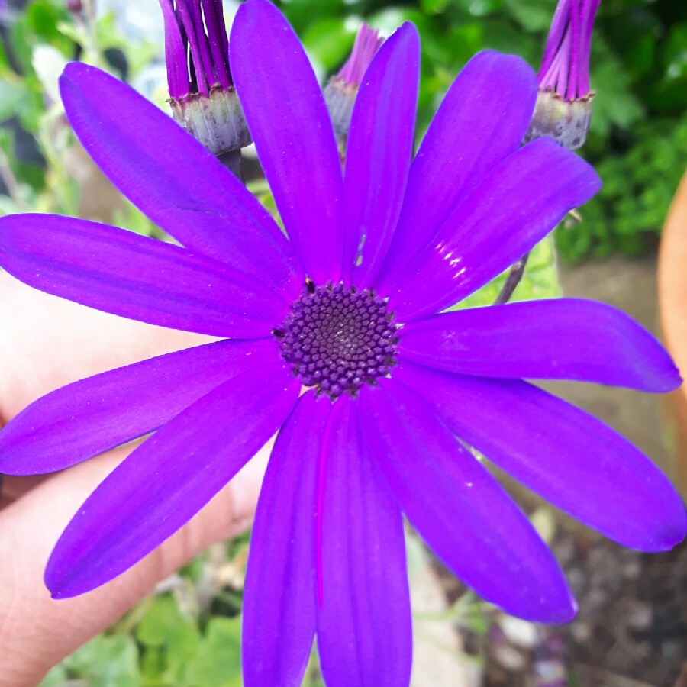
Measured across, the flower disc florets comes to 1.2 centimeters.
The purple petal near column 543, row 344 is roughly 0.8 centimeters across.
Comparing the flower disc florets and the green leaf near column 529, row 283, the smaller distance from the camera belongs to the flower disc florets.
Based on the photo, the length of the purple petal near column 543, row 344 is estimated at 2.6 centimeters.
